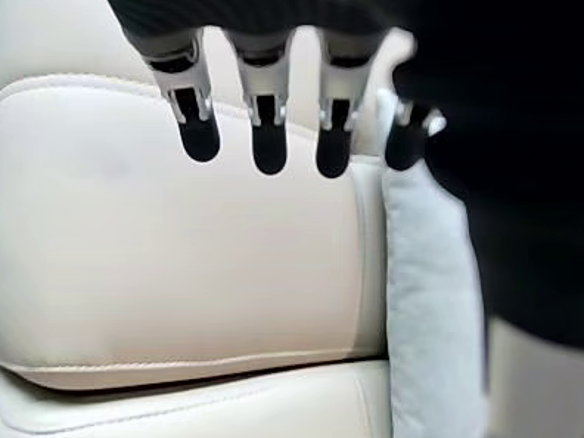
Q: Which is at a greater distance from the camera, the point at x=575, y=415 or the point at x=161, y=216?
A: The point at x=161, y=216.
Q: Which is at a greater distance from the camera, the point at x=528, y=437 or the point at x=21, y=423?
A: The point at x=21, y=423.
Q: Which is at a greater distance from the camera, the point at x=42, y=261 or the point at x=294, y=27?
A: The point at x=42, y=261.
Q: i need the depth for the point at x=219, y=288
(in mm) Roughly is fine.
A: 334 millimeters.
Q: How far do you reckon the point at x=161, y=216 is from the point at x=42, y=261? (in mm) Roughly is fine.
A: 75 millimeters.
